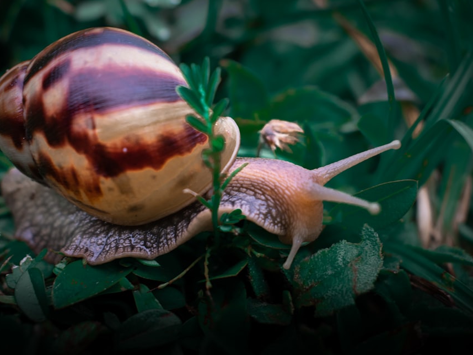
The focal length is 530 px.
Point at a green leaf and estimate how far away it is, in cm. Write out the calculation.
Pixel: (336, 274)
Opposite edges: (294, 298), (380, 248)
Size in the image = √((380 - 294)² + (298 - 248)²) = 99 px
Real size ≈ 2.2 cm
Depth = focal length × real size / size in the image = 530 × 2.2 / 99 = 11.8 cm
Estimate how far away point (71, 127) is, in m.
0.120
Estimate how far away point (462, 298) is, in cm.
12.1
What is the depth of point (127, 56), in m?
0.122
